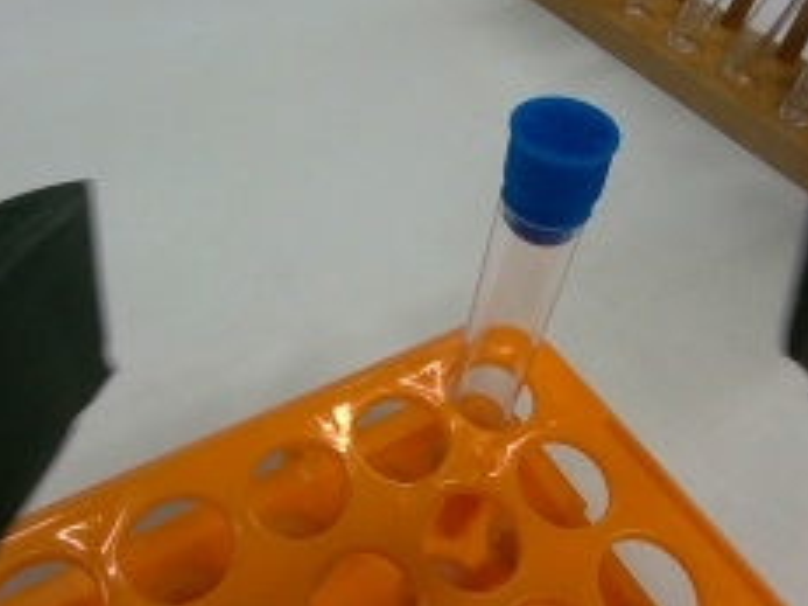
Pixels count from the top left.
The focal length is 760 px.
1. Would the NumPy slice img[:, :img.shape[1] // 2] include the blue cap @ (561, 131)?
No
2. Which side edge of the image is the blue cap @ (561, 131) close to, right or left?
Right
